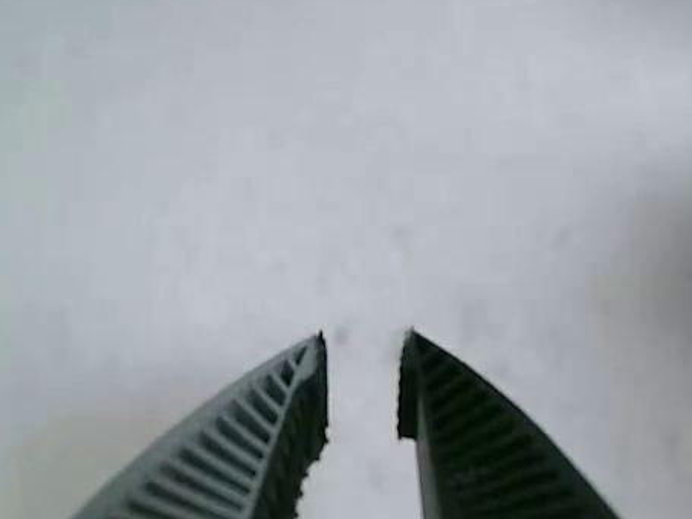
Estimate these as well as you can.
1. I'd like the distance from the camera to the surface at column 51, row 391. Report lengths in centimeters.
23.5
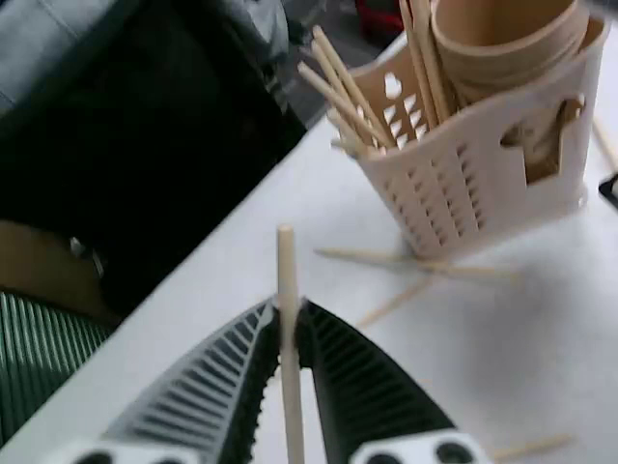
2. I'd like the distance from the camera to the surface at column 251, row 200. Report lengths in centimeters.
51.6
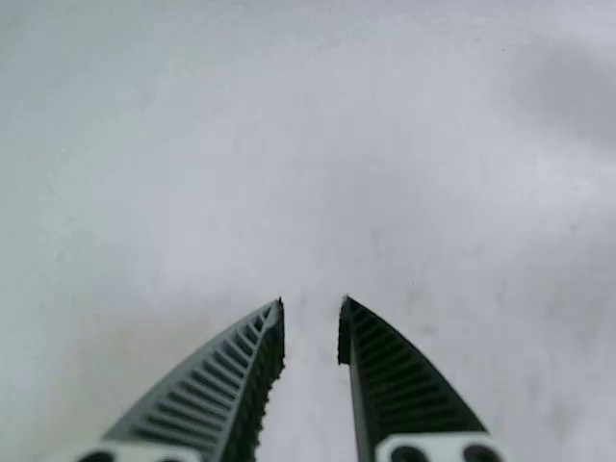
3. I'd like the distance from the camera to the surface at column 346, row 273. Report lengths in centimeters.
22.9
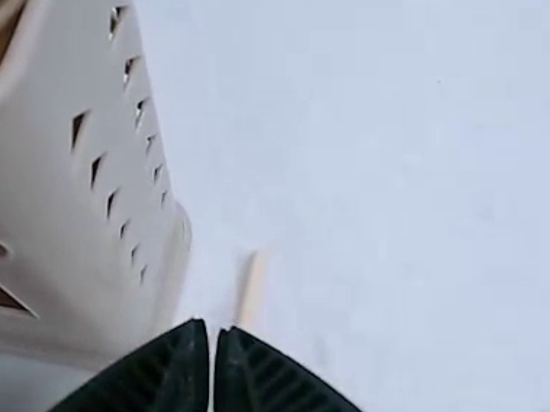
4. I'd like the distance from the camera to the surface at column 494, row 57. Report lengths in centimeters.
29.2
